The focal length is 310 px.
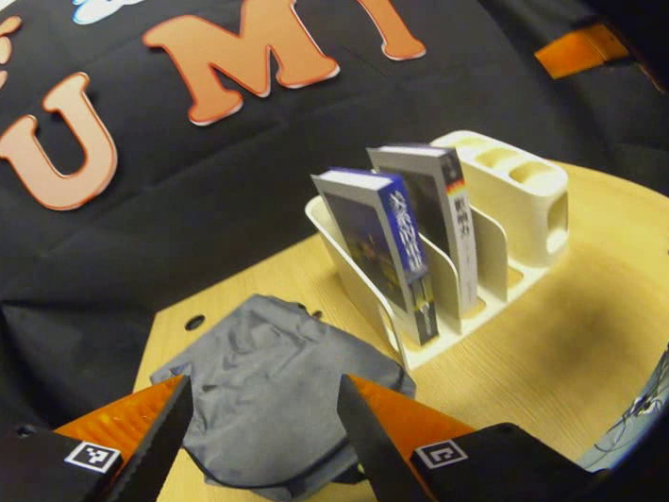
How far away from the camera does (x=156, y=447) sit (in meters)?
0.07

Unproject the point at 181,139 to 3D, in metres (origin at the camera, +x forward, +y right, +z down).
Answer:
(0.559, -0.321, -0.287)

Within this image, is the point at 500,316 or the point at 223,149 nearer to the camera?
the point at 500,316

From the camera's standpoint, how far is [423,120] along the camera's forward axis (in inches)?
31.28

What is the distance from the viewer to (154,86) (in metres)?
0.47

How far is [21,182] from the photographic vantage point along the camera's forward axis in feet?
1.32

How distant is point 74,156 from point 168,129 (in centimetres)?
23.5

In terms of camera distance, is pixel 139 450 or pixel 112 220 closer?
pixel 139 450

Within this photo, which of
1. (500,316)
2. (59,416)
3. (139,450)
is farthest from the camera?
(59,416)

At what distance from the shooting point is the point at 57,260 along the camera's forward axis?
1.706 ft

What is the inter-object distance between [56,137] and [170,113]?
28.4 cm

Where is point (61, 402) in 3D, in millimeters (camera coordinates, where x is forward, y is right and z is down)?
(499, -754, 524)

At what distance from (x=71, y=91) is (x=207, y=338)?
2.260ft

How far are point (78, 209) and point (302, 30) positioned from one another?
73.7 cm

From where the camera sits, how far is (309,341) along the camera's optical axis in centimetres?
39.5

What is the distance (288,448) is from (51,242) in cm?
74.5

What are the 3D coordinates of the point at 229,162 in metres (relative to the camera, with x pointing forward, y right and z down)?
(0.634, -0.231, -0.233)

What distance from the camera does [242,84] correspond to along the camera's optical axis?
55.5 cm

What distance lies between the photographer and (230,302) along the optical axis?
66.0 cm

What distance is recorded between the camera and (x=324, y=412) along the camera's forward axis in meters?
0.28

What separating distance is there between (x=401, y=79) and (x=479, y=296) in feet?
2.24

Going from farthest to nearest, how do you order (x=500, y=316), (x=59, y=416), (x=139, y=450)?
(x=59, y=416) > (x=500, y=316) > (x=139, y=450)

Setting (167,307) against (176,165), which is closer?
(176,165)
